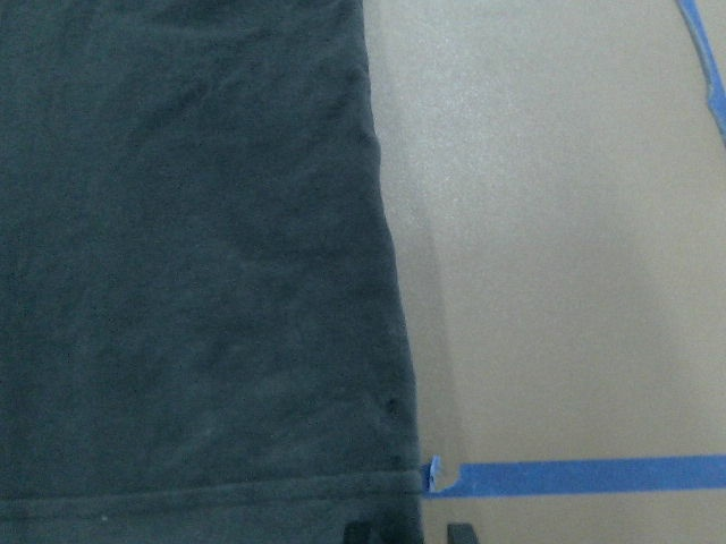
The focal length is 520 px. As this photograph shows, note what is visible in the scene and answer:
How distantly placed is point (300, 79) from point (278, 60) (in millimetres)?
15

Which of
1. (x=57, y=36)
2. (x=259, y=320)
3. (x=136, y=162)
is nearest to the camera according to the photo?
(x=259, y=320)

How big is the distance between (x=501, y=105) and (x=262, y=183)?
0.10 meters

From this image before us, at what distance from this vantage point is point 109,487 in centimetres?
16.1

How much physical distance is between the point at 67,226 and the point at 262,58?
0.335 feet

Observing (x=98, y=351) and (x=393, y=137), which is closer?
(x=98, y=351)

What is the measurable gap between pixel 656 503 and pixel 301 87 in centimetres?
19.3

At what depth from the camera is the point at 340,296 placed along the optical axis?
177mm

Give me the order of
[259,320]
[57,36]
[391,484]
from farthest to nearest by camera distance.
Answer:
[57,36]
[259,320]
[391,484]

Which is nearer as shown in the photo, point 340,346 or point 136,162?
point 340,346

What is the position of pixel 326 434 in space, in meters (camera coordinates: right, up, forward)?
(-0.012, -0.051, 0.163)

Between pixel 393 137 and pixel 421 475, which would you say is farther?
pixel 393 137

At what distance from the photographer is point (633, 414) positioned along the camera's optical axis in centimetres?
17.1

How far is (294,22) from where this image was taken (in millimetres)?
227

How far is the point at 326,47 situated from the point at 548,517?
0.635ft

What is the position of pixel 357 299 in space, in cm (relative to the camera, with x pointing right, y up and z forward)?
(-0.2, -1.0, 17.6)

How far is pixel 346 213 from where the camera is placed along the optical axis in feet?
0.62

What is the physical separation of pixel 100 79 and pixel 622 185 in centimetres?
21.4

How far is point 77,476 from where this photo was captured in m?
0.16

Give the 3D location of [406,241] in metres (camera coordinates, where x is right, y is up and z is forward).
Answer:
(0.016, 0.010, 0.193)

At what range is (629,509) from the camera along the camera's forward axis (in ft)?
0.53

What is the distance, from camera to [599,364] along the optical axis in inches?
6.95

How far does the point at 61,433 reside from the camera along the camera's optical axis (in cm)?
16.7
